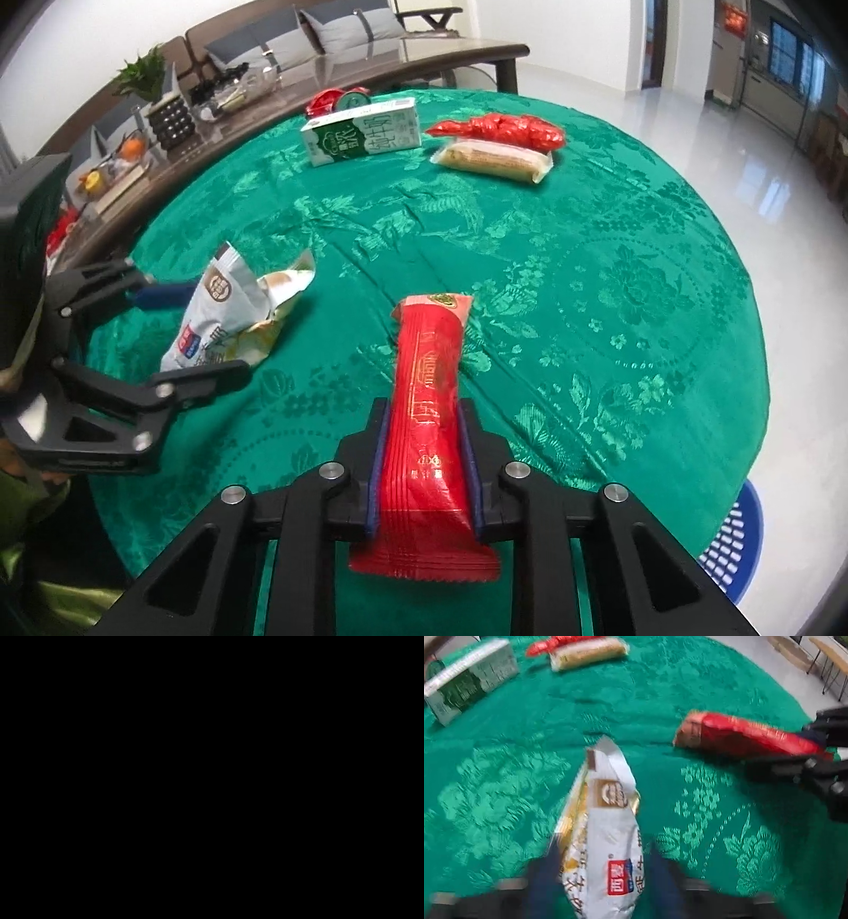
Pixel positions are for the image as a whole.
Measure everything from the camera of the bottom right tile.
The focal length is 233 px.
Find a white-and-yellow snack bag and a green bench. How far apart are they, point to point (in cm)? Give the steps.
White-and-yellow snack bag: at (603, 857), depth ~ 8.8 cm
Green bench: at (493, 788), depth ~ 16.1 cm
Difference in the image plane ~ 8.6 cm
Depth difference = 16.1 - 8.8 = 7.3 cm
Straight-line distance = sqrt(difference in the image plane**2 + depth difference**2) = sqrt(8.6**2 + 7.3**2) = 11.3 cm
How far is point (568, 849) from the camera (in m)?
0.098
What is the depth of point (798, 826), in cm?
12.5
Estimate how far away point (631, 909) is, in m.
0.086
